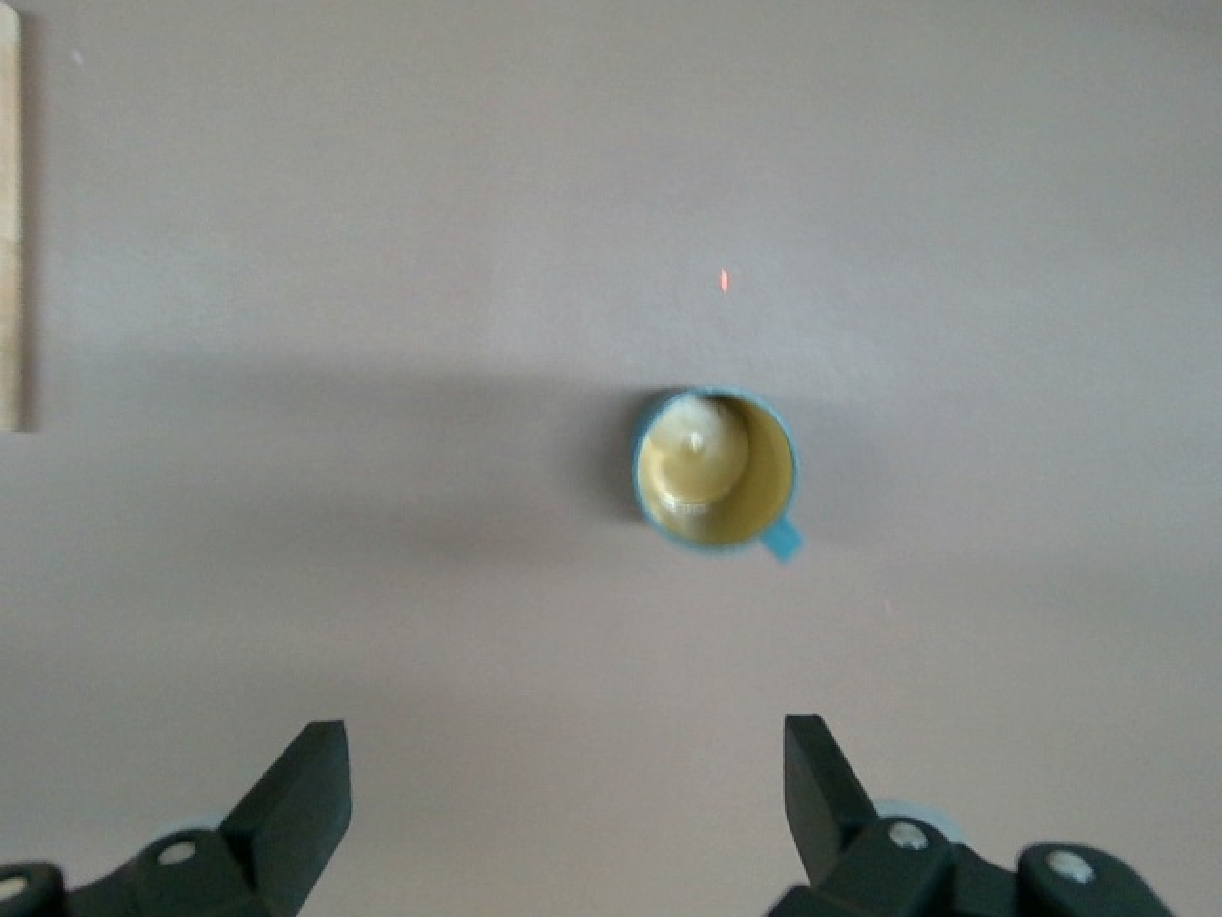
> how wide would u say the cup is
about 9.6 cm
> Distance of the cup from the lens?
about 44.6 cm
